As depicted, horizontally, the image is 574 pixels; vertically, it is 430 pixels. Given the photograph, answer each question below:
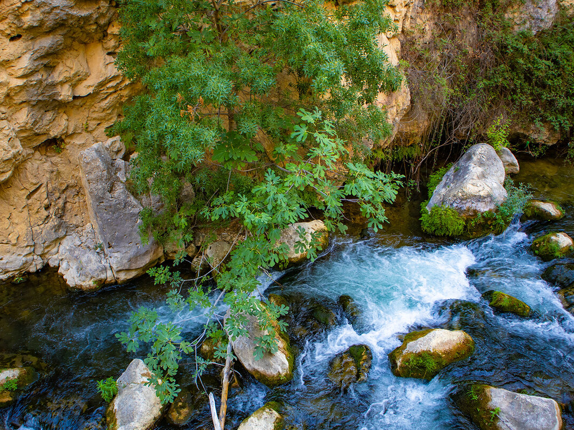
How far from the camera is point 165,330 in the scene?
15.8 feet

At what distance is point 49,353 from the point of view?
6.26 meters

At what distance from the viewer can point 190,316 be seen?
6989 millimetres

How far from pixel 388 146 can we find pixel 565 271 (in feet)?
17.2

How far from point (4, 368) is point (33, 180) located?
3897 mm

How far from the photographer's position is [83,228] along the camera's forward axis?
8.14 m

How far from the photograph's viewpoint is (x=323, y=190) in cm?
471

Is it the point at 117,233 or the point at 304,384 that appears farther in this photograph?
the point at 117,233

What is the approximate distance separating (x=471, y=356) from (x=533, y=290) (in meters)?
2.34

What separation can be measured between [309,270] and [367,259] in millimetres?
1414

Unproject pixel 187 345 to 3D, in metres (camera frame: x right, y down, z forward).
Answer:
(-1.39, 1.83, 4.87)

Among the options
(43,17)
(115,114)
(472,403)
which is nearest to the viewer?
(472,403)

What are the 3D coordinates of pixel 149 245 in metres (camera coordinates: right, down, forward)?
(-3.08, 0.68, 7.72)

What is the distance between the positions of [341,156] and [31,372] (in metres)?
7.36

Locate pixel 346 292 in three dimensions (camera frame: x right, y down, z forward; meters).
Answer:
(1.24, 1.61, 7.30)

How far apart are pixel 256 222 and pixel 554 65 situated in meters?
11.3

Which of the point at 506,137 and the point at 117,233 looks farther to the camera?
the point at 506,137

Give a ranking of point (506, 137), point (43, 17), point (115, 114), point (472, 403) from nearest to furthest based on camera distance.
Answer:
point (472, 403) < point (43, 17) < point (115, 114) < point (506, 137)

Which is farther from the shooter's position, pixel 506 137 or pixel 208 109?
pixel 506 137

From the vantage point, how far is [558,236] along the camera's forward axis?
788 cm

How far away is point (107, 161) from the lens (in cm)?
757

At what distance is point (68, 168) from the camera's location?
26.3ft

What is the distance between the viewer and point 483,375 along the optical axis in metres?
5.53
